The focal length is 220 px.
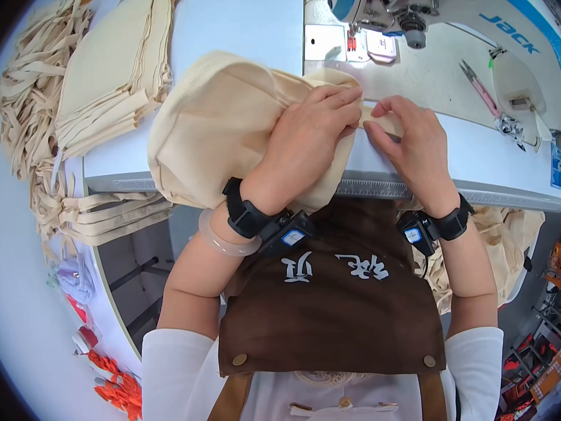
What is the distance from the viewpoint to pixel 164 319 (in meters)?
0.222

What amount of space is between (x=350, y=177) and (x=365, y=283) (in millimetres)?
131

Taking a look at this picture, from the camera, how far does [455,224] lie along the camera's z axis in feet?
0.615

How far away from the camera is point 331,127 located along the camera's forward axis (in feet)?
0.598

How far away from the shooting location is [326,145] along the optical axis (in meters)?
0.187

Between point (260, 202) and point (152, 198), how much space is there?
49.0 cm

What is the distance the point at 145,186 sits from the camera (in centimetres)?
32.6

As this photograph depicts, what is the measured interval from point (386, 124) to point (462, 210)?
139 millimetres

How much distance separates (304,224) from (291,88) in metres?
0.154

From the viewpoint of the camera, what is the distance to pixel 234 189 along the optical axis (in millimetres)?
215

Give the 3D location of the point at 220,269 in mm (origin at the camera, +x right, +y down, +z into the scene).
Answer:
(-71, 69, 241)

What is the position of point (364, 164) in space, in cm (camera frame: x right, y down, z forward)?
(10.3, -5.7, 24.9)

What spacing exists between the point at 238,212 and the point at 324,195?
11.6 centimetres

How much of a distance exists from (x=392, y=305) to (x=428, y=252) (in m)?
0.107

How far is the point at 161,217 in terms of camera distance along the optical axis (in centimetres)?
61.8

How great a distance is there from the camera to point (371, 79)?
0.740 ft

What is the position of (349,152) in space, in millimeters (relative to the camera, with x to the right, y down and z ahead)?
(84, -71, 248)

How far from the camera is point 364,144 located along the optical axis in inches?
9.63
